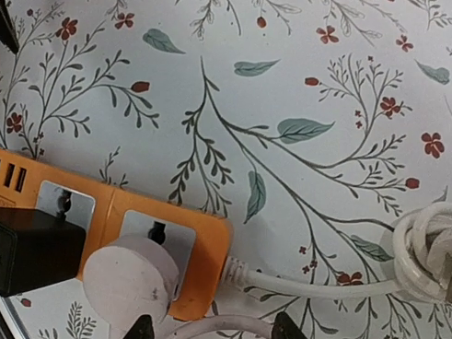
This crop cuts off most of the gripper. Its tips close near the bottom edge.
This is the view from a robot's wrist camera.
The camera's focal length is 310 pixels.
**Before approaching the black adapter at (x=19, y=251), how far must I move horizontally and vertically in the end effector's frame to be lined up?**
Move 6.7 cm to the left and 2.1 cm up.

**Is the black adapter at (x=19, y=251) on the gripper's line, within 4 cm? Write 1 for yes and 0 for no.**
0

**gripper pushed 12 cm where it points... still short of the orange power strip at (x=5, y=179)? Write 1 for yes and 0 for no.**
0

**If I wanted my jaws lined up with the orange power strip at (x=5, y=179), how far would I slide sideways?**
About 11.3 cm to the left, I think.

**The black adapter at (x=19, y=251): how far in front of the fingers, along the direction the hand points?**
That'd be 1.1 cm.

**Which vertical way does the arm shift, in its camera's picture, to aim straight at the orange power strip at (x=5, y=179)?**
Up, in the camera frame.

